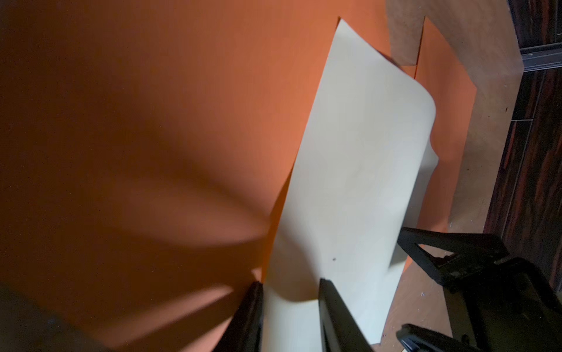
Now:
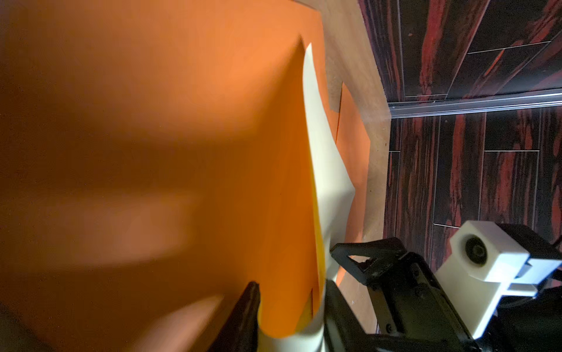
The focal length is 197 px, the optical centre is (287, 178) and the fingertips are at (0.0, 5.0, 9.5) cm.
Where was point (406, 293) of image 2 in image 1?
[500, 305]
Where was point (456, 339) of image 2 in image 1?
out of view
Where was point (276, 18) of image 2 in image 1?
out of view
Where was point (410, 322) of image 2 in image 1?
[499, 341]
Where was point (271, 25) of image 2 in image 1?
out of view
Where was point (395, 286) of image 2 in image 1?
[483, 294]
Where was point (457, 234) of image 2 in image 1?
out of view
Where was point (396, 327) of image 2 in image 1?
[476, 341]
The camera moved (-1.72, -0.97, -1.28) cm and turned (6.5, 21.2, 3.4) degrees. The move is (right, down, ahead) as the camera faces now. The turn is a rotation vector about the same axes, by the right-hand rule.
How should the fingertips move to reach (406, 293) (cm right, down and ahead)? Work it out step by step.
In image 1: (500, 305)
Lens distortion: small
Without the rotation = (500, 305) rotated by (-6.5, -21.2, -3.4) degrees = (397, 291)
Shift in x = 397 - 406 = -9 px, too small to triangulate
Estimated depth ≈ 20.1 cm
Right of the camera ≈ 12.1 cm
Down from the camera ≈ 11.0 cm
Offset = (right, down, depth) - fingertips = (12.1, 11.0, 20.1) - (0.0, 5.0, 9.5) = (12.1, 6.0, 10.6) cm
Between the fingers? no
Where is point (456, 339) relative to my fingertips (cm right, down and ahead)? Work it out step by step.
In image 1: out of view, so can't triangulate
Estimated depth ≈ 15.5 cm
Right of the camera ≈ 13.3 cm
Down from the camera ≈ 11.9 cm
Offset = (right, down, depth) - fingertips = (13.3, 11.9, 15.5) - (0.0, 5.0, 9.5) = (13.3, 6.9, 6.0) cm
Between the fingers? no
